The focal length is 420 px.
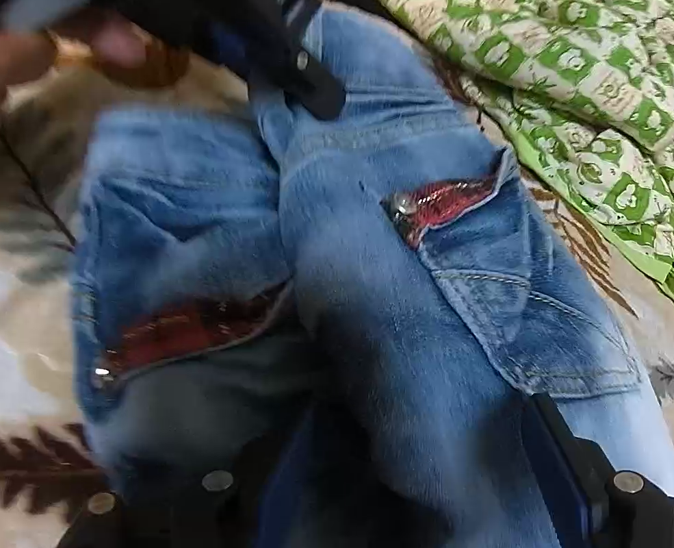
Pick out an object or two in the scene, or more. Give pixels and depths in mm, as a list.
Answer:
- red-lined pocket (446,202): 151 mm

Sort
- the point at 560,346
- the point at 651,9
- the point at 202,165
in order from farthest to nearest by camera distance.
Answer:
the point at 651,9
the point at 202,165
the point at 560,346

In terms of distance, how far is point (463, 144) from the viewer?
17.5 centimetres

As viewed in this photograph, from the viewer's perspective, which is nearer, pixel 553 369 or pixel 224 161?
pixel 553 369

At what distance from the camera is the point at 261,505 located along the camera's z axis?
69mm

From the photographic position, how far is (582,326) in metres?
0.141

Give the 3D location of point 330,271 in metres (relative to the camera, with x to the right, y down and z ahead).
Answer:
(-0.002, -0.001, 0.130)

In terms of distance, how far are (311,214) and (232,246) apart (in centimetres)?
3.1

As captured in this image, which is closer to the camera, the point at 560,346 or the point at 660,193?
the point at 560,346

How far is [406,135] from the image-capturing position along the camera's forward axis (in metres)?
0.167

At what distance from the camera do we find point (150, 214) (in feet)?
0.461

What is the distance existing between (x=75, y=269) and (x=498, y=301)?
0.160 meters

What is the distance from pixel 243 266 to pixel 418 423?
76 millimetres

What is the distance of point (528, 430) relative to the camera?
3.79 inches

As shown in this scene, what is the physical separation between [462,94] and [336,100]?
0.783 feet

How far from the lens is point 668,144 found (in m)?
0.286

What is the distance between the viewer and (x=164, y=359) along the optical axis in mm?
123

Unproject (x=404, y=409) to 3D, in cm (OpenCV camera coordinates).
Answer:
(1.8, 3.7, 11.0)
